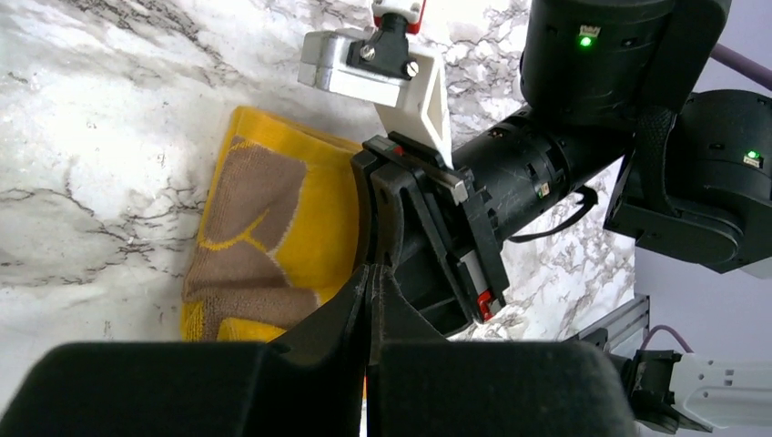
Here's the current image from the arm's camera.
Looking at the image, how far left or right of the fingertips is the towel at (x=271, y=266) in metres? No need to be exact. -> Left by 0.06 metres.
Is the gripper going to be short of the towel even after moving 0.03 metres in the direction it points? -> Yes.
